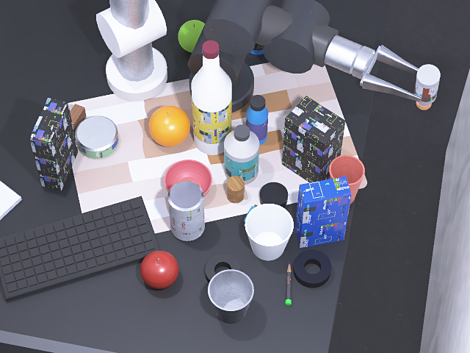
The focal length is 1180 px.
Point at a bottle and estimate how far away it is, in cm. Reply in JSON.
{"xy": [211, 102], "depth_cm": 220.1}
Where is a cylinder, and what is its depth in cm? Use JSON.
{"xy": [274, 194], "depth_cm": 228.4}
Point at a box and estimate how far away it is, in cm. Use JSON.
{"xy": [53, 143], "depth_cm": 218.9}
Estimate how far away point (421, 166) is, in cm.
326.5
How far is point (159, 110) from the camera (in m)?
2.327
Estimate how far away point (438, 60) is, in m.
3.455
